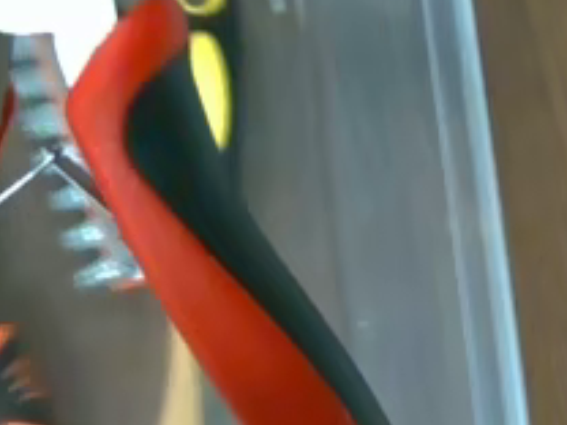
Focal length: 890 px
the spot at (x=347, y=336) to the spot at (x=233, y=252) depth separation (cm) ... 23.7
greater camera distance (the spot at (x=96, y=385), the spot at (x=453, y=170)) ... spot at (x=453, y=170)
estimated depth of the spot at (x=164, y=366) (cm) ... 29.8
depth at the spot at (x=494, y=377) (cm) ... 33.2
